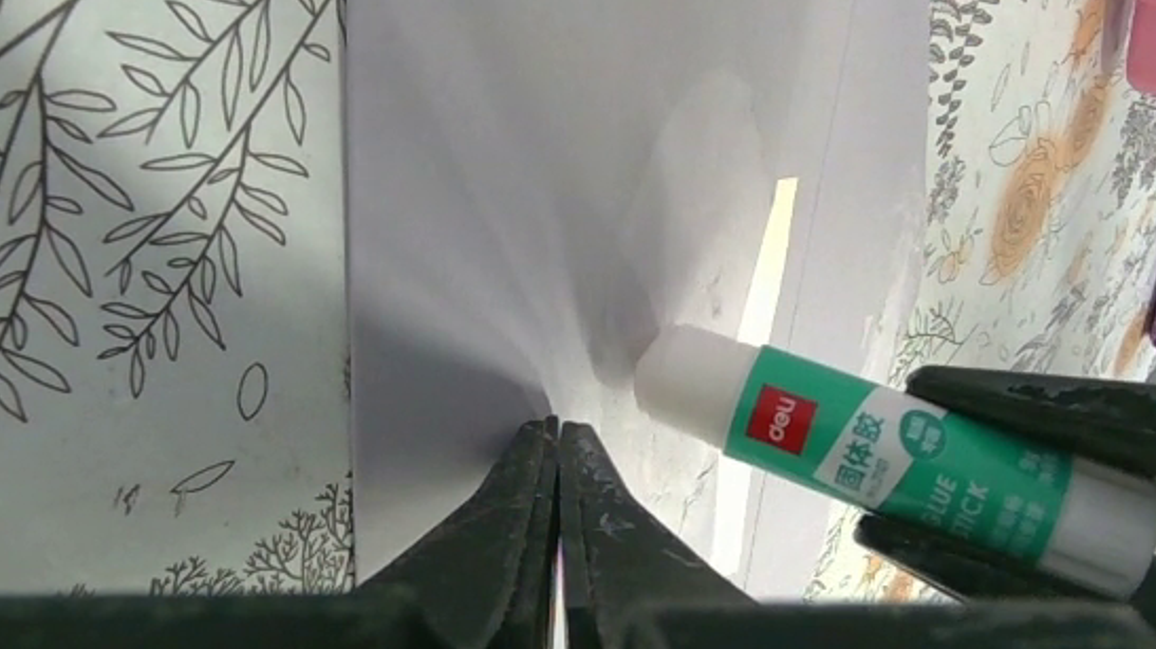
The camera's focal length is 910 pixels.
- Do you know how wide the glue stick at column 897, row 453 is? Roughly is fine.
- It measures about 18 mm.
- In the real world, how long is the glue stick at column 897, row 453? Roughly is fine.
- Maybe 79 mm.
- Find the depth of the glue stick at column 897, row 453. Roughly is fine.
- Its depth is about 133 mm.
